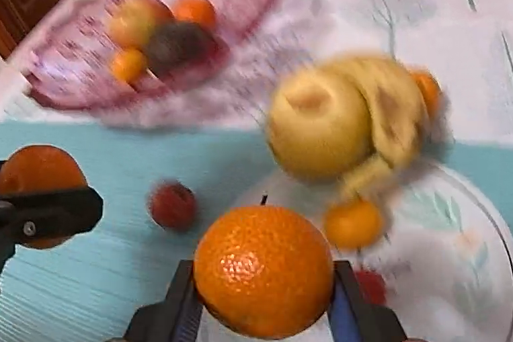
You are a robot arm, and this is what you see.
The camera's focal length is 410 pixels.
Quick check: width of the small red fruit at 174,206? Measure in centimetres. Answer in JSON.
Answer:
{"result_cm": 3.2}
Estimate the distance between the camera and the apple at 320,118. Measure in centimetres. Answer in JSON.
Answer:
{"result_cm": 24.3}
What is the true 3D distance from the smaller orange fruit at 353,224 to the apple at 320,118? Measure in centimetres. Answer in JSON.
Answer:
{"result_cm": 6.6}
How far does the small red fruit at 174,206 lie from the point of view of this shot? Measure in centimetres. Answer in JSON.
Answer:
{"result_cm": 26.7}
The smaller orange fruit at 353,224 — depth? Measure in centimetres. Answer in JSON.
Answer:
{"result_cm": 22.6}
